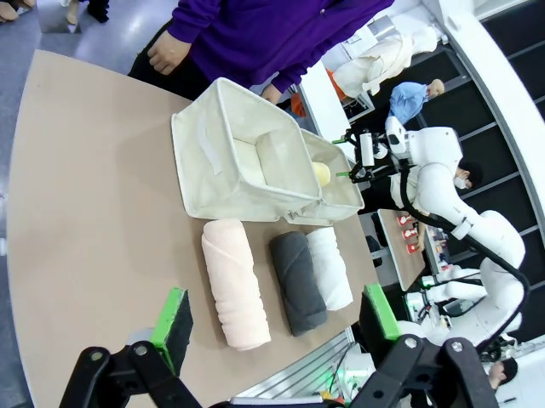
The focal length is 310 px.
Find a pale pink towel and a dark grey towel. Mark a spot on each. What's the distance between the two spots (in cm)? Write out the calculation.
Pale pink towel: at (226, 246), depth ≈ 48.8 cm
Dark grey towel: at (303, 302), depth ≈ 60.4 cm
Offset across the image ≈ 18.8 cm
Depth offset = 60.4 - 48.8 = 11.6 cm
Total distance = sqrt(offset across the image^2 + depth offset^2) = sqrt(18.8^2 + 11.6^2) = 22.1 cm
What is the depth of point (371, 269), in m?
1.143
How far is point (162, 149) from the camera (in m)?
0.531
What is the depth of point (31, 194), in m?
0.312
